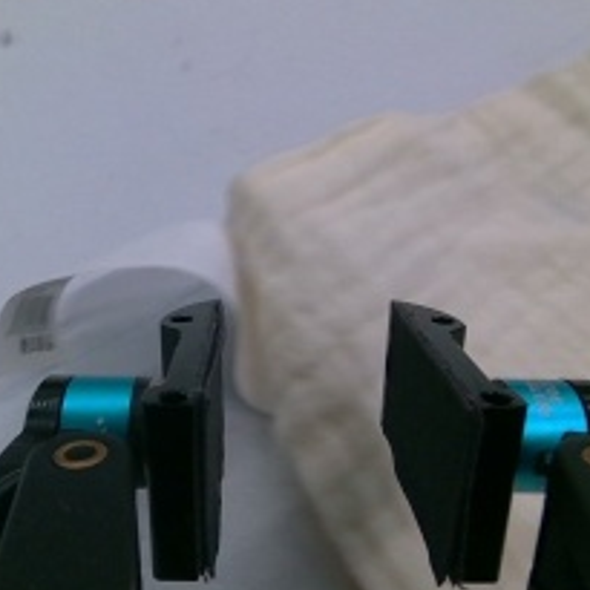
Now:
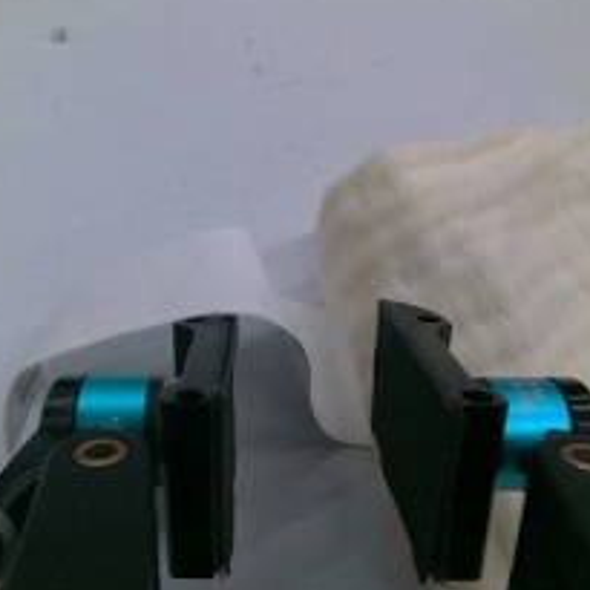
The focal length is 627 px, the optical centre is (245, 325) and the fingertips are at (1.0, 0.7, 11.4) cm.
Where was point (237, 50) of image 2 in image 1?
[168, 48]
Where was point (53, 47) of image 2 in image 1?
out of view
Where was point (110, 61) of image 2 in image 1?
[51, 61]
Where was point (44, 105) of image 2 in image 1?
out of view
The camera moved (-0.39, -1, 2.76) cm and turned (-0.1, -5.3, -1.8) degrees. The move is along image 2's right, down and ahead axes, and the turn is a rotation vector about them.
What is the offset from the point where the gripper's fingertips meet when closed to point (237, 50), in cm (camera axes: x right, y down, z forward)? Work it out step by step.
Same point in image 1: (168, 48)
Lens distortion: too large to triangulate
Depth ≈ 17.1 cm
Right of the camera = (x - centre x) × depth / focal length = (237 - 245) × 17.1 / 627 = -0.2 cm
Down from the camera = (y - centre y) × depth / focal length = (50 - 325) × 17.1 / 627 = -7.5 cm
From the fingertips = (right, down, depth) - fingertips = (-0.2, -7.5, 17.1) - (1.0, 0.7, 11.4) = (-1.2, -8.2, 5.7) cm
Would the fingertips close on that exact spot? no
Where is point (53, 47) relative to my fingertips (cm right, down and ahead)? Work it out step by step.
Same point in image 1: out of view, so can't triangulate
Depth ≈ 17.2 cm
Right of the camera = (x - centre x) × depth / focal length = (53 - 245) × 17.2 / 627 = -5.3 cm
Down from the camera = (y - centre y) × depth / focal length = (47 - 325) × 17.2 / 627 = -7.6 cm
From the fingertips = (right, down, depth) - fingertips = (-5.3, -7.6, 17.2) - (1.0, 0.7, 11.4) = (-6.3, -8.3, 5.8) cm
Would the fingertips close on that exact spot? no
